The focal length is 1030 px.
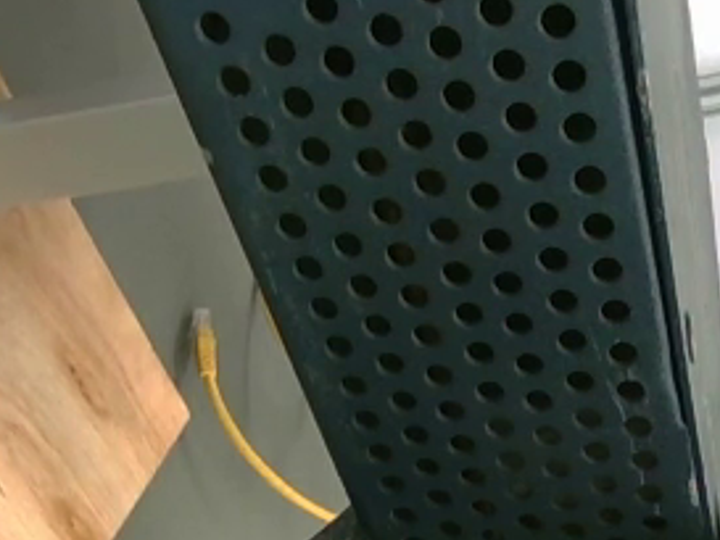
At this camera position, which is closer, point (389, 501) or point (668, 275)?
point (668, 275)

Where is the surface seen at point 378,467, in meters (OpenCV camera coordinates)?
(0.002, 0.023, 0.122)

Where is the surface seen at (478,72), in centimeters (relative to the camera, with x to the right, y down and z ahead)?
(1.1, -1.8, 9.5)

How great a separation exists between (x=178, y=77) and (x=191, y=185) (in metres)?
0.537

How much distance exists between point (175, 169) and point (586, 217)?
26.8 centimetres

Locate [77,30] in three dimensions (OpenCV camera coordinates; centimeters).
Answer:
(-13.7, -11.8, 56.5)

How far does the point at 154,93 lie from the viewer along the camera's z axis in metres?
0.345

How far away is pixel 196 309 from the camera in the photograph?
0.611 metres

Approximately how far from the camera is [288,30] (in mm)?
97

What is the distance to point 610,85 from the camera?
0.092 metres

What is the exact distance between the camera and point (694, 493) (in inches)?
4.50

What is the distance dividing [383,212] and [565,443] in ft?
0.110

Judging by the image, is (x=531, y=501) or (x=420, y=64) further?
(x=531, y=501)

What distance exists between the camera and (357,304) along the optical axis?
0.364 feet

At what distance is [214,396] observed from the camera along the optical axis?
1.927 feet

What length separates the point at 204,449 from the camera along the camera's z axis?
1.944 feet

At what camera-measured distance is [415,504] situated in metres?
0.124

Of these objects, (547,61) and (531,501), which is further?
(531,501)

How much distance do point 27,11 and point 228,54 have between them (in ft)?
1.524

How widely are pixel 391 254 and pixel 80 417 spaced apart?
411 mm
